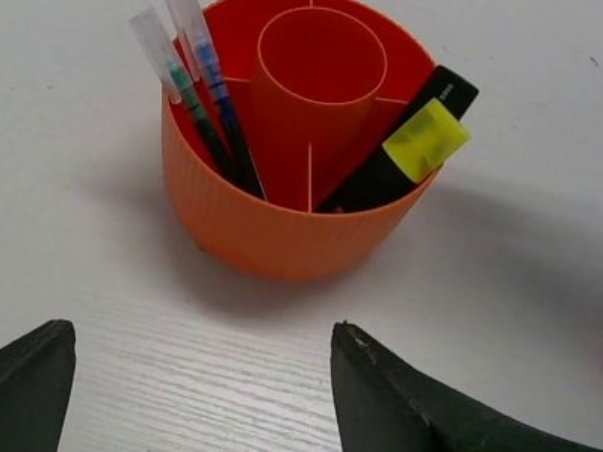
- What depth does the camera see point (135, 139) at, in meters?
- 0.384 meters
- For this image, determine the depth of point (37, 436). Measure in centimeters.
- 11.3 centimeters
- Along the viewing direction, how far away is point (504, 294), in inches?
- 15.2 inches
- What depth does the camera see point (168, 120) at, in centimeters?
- 28.0 centimeters
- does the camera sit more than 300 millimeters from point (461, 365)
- yes
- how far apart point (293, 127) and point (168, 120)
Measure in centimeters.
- 5.9 centimeters
